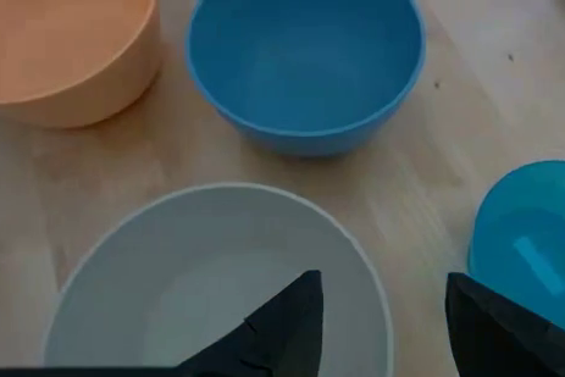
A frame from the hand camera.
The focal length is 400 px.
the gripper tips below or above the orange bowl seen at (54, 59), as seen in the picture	below
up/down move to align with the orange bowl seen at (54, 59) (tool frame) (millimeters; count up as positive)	67
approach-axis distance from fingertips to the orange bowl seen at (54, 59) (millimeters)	253
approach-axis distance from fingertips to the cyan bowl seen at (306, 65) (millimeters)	235
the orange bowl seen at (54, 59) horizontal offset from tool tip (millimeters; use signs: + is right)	-247
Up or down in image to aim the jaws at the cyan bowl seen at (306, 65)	up
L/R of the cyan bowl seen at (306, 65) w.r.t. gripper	left
